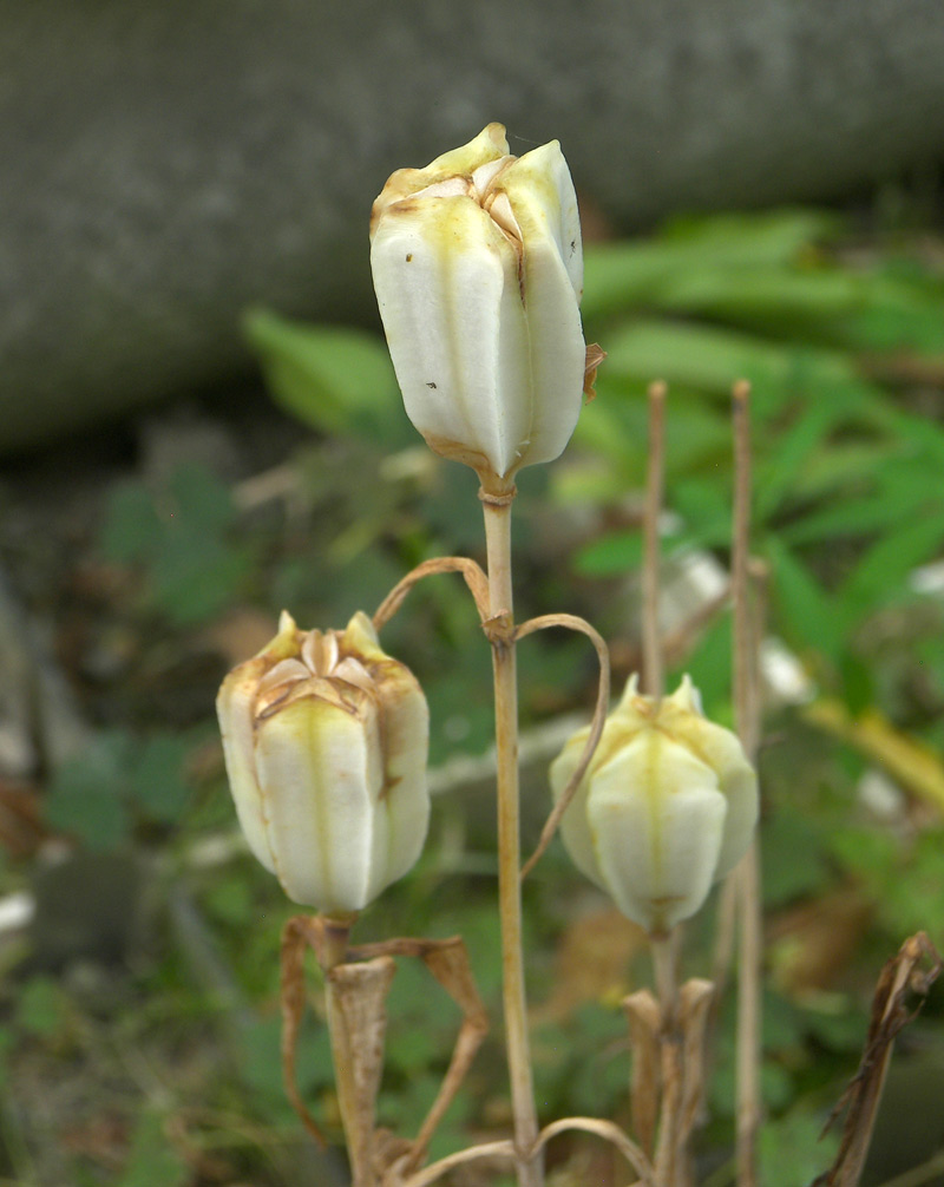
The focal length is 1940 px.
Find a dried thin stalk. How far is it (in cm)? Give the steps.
Location: (651, 544)
Opposite edges: (649, 696), (656, 382)
Apparent span = √((656 - 649)² + (696 - 382)²) = 314 px
Actual span ≈ 4.2 cm
Distance from the camera = focal length × actual span / apparent span = 1940 × 4.2 / 314 = 25.9 cm
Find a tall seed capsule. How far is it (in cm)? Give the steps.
Location: (485, 302)
Opposite edges: (470, 142), (503, 490)
Apparent span = √((503 - 470)² + (490 - 142)²) = 350 px
Actual span ≈ 3.5 cm
Distance from the camera = focal length × actual span / apparent span = 1940 × 3.5 / 350 = 19.4 cm
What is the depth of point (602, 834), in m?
0.221
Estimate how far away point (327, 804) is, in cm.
20.8
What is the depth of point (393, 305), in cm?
19.5
